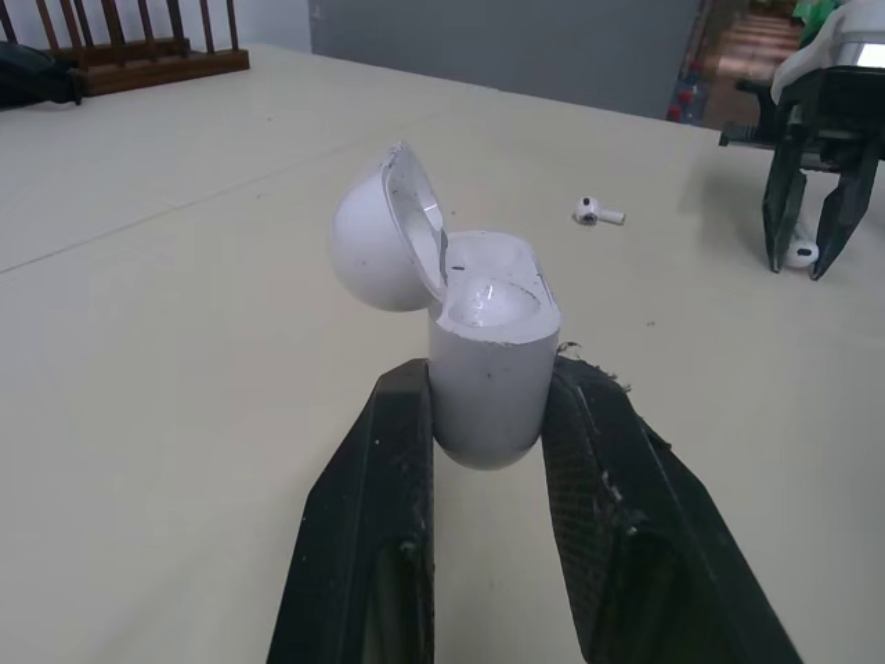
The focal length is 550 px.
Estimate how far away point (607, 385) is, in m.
0.080
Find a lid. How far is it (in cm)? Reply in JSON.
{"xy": [389, 241], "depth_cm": 7.9}
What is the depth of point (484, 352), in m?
0.077
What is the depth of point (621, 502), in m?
0.062
